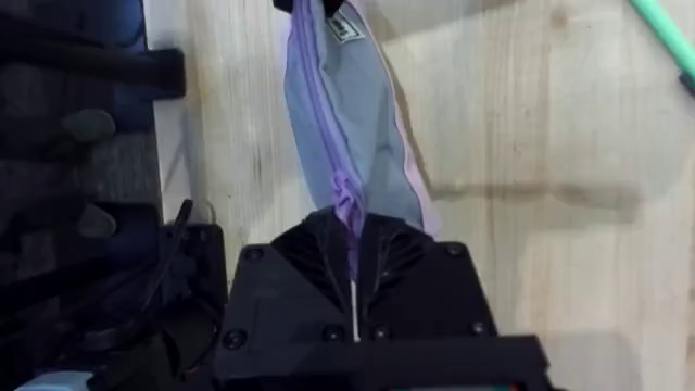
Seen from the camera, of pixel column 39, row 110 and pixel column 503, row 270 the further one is pixel column 39, row 110.
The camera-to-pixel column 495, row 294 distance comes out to 32.1 cm.
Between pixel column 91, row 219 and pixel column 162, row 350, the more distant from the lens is pixel column 91, row 219.
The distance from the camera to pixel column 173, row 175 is 39.7 cm.
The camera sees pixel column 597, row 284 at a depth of 29.8 cm.
